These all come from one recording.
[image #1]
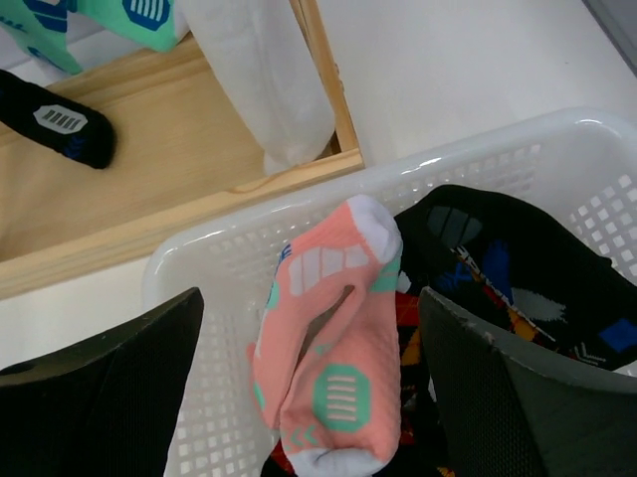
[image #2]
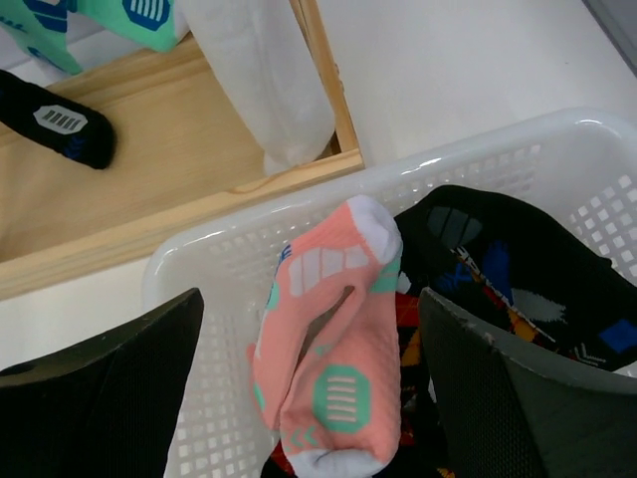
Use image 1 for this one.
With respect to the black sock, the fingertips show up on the right side of the frame.
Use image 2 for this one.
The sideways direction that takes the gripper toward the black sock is left.
